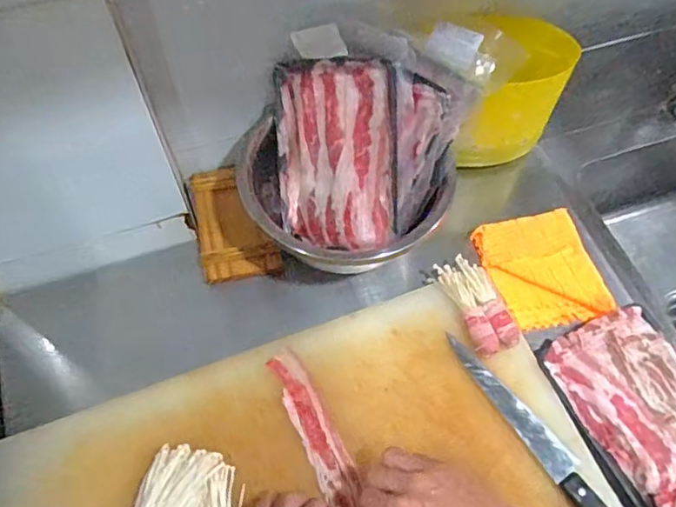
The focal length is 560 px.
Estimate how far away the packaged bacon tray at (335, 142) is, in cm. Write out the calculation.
Edge pixels: (332, 58), (343, 249)
Actual span ≈ 22.5 cm
Span in pixels = √((343 − 332)² + (249 − 58)²) = 191 px
Distance from the camera = focal length × actual span / span in pixels = 560 × 22.5 / 191 = 66.0 cm
